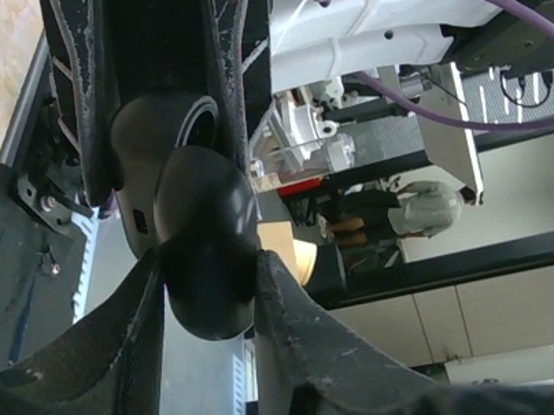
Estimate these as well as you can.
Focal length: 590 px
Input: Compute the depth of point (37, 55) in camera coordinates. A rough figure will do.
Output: ~52 centimeters.
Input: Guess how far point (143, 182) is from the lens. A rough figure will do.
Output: ~14 centimeters.
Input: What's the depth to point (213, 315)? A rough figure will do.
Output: ~15 centimeters.
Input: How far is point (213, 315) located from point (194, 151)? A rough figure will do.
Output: ~4 centimeters.
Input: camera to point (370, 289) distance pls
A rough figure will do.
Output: ~464 centimeters.
